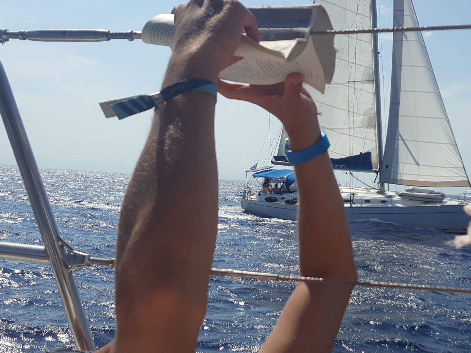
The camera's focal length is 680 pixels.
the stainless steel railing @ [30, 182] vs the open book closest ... The open book
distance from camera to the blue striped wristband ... 69 cm
